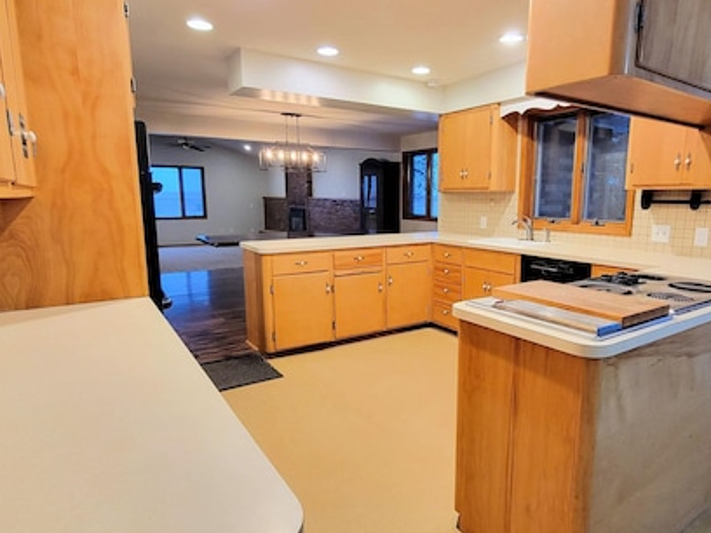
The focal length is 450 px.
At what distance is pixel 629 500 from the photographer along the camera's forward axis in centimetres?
141

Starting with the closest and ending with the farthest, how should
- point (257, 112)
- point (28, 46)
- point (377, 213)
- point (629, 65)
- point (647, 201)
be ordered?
point (629, 65) → point (28, 46) → point (647, 201) → point (257, 112) → point (377, 213)

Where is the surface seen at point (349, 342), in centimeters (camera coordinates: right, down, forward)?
(-3, 67, 401)

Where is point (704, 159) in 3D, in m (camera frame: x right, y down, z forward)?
(1.84, -0.56, 2.16)

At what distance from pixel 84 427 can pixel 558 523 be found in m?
1.31

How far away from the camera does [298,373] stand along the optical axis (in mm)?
3370

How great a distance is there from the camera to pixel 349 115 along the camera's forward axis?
18.4 ft

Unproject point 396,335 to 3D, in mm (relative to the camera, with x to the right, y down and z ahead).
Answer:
(402, 634, 4150)

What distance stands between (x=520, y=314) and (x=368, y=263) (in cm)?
253

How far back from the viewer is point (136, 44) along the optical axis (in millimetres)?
3468

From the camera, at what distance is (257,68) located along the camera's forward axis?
142 inches

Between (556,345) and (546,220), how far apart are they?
283 centimetres

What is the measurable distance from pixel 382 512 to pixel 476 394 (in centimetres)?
70

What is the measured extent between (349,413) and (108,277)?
5.10 feet

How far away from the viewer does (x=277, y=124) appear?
6.50m

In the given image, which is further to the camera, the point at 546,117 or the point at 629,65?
the point at 546,117

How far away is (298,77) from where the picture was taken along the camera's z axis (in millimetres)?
3751

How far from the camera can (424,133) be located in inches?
258

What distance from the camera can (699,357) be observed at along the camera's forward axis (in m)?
1.52

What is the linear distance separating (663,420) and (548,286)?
60 centimetres

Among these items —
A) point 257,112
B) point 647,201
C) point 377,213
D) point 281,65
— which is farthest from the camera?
point 377,213

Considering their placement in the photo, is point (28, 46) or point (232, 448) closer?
point (232, 448)

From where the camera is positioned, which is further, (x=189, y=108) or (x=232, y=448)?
(x=189, y=108)
